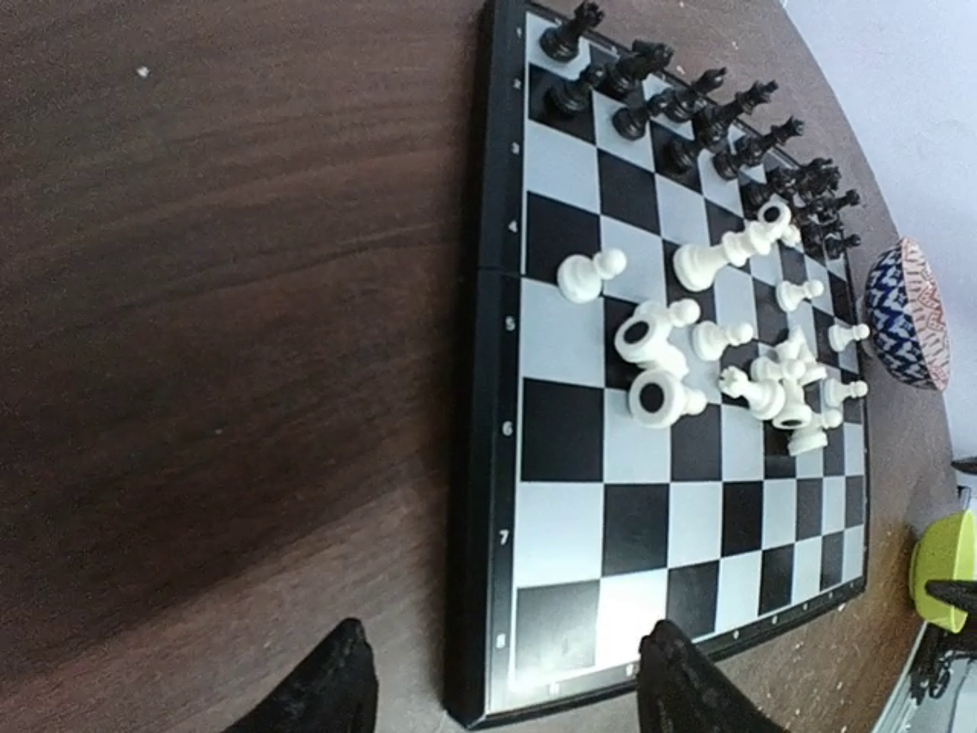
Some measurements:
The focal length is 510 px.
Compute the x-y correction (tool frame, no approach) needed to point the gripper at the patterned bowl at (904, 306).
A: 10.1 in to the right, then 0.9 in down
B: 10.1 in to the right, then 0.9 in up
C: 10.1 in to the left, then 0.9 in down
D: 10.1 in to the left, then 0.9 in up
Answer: B
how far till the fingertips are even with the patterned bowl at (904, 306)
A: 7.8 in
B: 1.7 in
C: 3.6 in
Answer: A
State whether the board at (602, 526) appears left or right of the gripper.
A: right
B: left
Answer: A
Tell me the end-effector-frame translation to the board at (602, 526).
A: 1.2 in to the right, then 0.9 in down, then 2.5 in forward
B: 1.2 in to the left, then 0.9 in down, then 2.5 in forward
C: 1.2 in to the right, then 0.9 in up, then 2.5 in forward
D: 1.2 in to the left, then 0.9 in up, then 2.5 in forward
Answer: A
